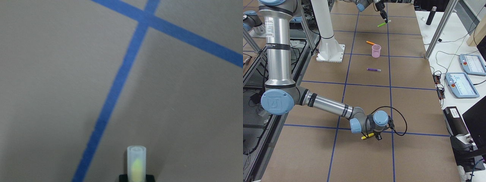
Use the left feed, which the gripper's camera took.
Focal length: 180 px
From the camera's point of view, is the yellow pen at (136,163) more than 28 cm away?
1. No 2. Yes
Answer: 1
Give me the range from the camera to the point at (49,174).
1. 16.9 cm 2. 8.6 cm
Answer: 1
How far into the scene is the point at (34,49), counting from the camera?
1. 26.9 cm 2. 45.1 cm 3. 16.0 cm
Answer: 3
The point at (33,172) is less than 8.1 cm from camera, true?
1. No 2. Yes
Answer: 1
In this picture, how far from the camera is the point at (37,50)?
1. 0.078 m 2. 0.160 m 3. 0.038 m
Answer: 2
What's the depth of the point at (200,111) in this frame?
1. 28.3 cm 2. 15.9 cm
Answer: 2
